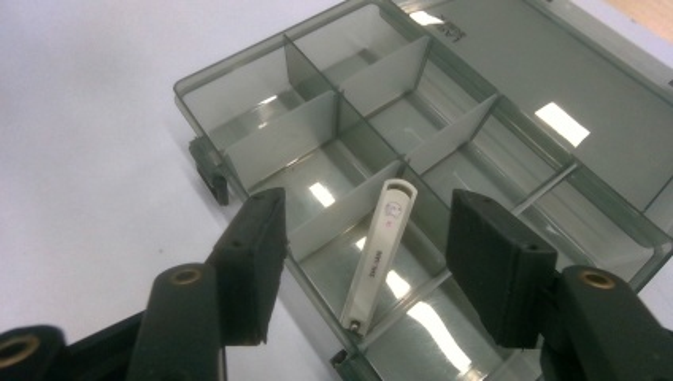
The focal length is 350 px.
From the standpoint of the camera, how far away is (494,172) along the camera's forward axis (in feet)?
0.65

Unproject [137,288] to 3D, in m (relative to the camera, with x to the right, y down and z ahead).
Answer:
(-0.095, 0.047, 0.164)

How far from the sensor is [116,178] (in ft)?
0.61

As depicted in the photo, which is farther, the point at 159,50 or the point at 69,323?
the point at 159,50

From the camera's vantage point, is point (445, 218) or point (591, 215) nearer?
point (445, 218)

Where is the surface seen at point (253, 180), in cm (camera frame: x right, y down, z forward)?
(-4.3, -0.5, 18.1)

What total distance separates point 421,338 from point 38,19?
31.5cm

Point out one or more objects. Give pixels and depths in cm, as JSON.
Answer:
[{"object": "white stick", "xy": [378, 256], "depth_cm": 14.5}, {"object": "open box", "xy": [240, 88], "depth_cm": 18.9}]

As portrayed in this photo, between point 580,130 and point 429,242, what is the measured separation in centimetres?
12.5

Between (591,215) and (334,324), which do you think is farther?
(591,215)

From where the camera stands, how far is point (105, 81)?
215 millimetres

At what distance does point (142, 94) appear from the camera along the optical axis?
212 millimetres

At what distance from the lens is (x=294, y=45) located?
0.582 feet

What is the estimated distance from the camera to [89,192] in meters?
0.18

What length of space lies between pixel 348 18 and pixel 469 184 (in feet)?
0.39

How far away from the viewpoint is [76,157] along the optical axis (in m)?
0.19

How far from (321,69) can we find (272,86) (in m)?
0.04

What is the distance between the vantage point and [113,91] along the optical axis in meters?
0.21
